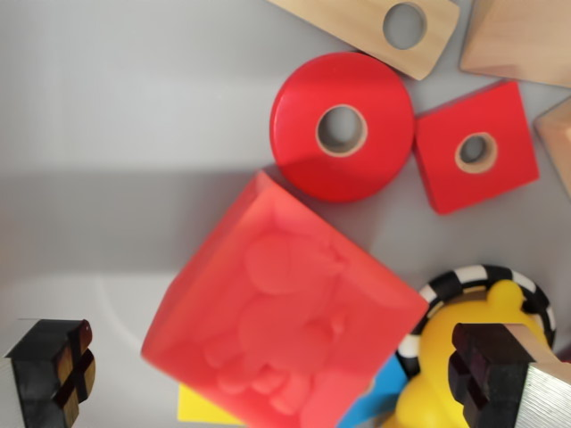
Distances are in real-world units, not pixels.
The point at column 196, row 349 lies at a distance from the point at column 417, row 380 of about 90 millimeters.
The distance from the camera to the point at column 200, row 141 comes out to 157 millimeters.
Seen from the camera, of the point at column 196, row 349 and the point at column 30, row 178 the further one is the point at column 30, row 178.
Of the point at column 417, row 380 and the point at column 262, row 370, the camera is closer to the point at column 262, row 370.
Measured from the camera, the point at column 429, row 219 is 166 millimeters away.
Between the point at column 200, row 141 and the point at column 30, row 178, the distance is 56 millimeters.
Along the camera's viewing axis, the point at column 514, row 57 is 142 millimeters out.
